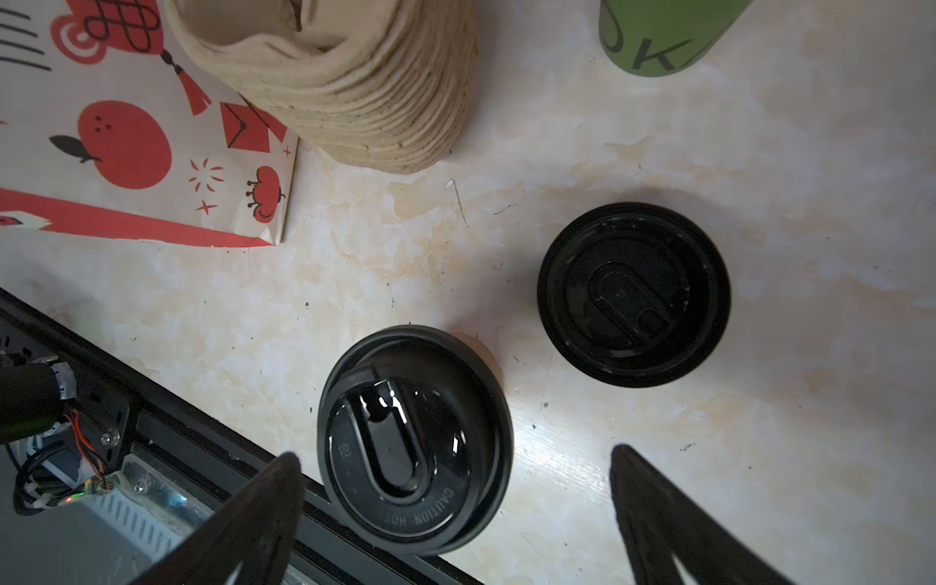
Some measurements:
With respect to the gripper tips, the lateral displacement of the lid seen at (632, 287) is 3.9 inches right.
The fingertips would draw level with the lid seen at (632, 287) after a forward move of 4.1 inches.
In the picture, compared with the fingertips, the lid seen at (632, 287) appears higher.
